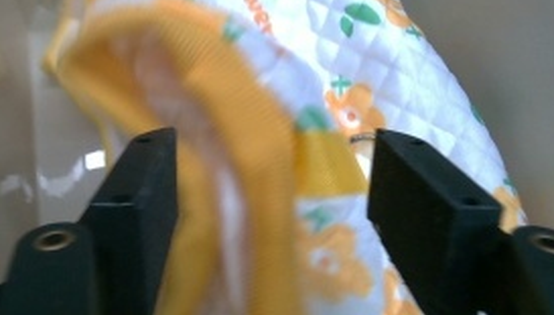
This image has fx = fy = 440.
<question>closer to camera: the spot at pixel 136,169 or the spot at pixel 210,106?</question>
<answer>The spot at pixel 136,169.</answer>
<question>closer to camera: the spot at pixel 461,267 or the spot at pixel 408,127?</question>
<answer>The spot at pixel 461,267.</answer>
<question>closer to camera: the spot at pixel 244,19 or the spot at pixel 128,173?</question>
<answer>The spot at pixel 128,173.</answer>
